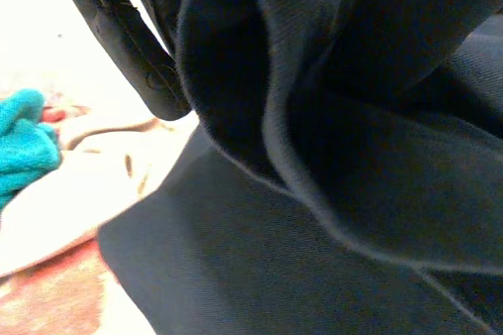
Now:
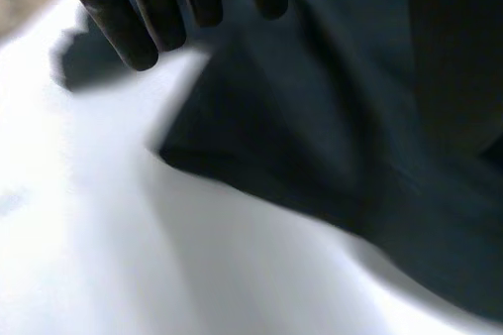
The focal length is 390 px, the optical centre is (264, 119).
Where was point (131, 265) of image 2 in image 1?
out of view
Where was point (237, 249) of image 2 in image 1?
out of view
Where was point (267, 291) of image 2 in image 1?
out of view
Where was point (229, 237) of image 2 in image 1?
out of view
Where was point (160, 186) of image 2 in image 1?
out of view
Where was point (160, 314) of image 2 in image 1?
out of view
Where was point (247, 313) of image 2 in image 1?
out of view
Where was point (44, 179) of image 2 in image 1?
out of view
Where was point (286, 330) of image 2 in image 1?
out of view
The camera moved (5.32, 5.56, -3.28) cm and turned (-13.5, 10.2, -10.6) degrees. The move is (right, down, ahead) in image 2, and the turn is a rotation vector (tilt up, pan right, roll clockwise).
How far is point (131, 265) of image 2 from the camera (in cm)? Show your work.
Match in image 1: out of view, so can't triangulate
Depth ≈ 22.9 cm
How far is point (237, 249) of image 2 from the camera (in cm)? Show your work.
Match in image 1: out of view, so can't triangulate
Depth ≈ 22.5 cm
